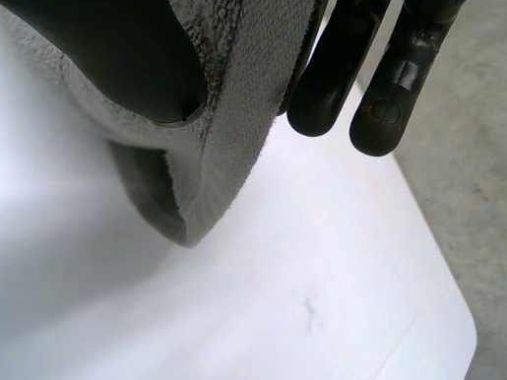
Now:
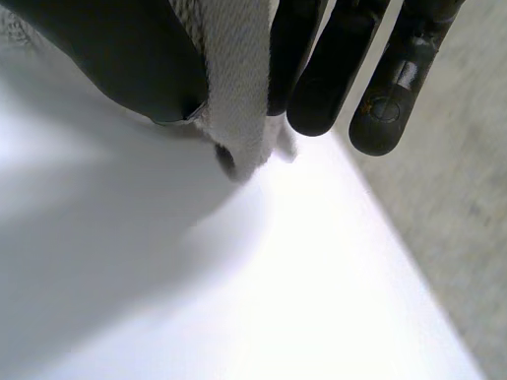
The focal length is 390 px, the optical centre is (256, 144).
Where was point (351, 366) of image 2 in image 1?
[353, 280]
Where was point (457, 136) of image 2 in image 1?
[470, 132]
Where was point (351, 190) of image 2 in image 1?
[381, 167]
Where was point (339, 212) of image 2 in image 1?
[365, 185]
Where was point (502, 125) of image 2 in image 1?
[506, 128]
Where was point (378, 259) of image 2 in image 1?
[392, 219]
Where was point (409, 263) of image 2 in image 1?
[422, 223]
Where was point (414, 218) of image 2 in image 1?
[431, 190]
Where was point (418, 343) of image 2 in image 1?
[412, 277]
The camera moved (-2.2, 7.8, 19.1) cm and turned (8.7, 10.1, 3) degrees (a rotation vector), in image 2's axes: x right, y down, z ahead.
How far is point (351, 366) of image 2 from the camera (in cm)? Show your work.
Match in image 1: (353, 280)
Lens distortion: small
With the camera's turn undone = (353, 280) rotated by (-8.7, -10.1, -3) degrees = (295, 342)
Disparity in x = 295 - 351 = -56 px
Pixels from centre = 295 - 256 = 39 px
Depth = (focal length · move right - pixels from centre · move ahead) / disparity = (390 · (-2.2) - 39 · 19.1) / (-56) = (-858 - 744.9) / (-56) = -1602.9 / (-56) = 28.6 cm
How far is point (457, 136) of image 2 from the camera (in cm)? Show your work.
Match in image 1: (470, 132)
Lens distortion: small
With the camera's turn undone = (470, 132) rotated by (-8.7, -10.1, -3) degrees = (389, 182)
Disparity in x = 389 - 457 = -68 px
Pixels from centre = 389 - 256 = 133 px
Depth = (focal length · move right - pixels from centre · move ahead) / disparity = (390 · (-2.2) - 133 · 19.1) / (-68) = (-858 - 2540.3) / (-68) = -3398.3 / (-68) = 50.0 cm
